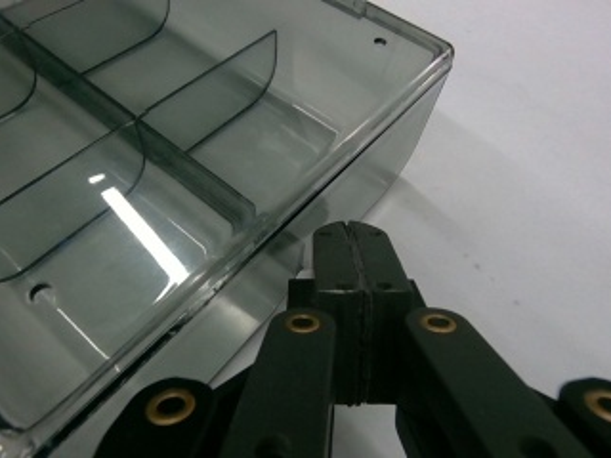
- From the camera, how far is point [258, 94]?
- 17.1 centimetres
- depth of point [569, 312]
- 12.2 centimetres
- Tell me which of point [403, 300] and point [125, 151] is more distant from the lens.
- point [125, 151]
- Let me check the distance from point [403, 300] to point [300, 317].
- 1.9 centimetres
- If I drew a straight line from point [125, 151] to point [228, 344], how long would it be?
- 8.9 centimetres
- Which is closer to the camera if you compare point [18, 264] and point [300, 317]?
- point [300, 317]
- Depth estimate for point [228, 344], please.
- 9.5 centimetres
